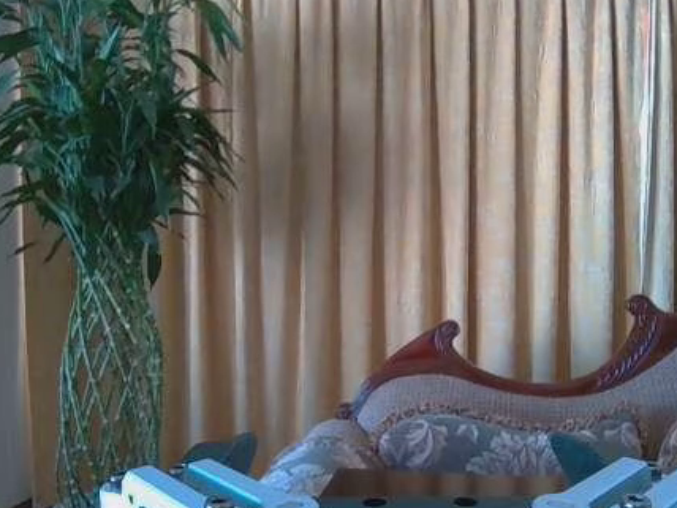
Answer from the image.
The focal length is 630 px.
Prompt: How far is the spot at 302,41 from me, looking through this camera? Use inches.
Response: 99.9 inches

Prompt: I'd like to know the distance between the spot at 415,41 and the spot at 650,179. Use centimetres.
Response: 102.9 centimetres

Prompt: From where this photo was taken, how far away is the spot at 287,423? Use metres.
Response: 2.517 metres

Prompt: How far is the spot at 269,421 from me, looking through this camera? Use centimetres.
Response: 251.3 centimetres

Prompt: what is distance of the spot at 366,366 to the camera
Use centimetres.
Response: 244.3 centimetres

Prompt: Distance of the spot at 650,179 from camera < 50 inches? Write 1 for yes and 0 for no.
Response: 0

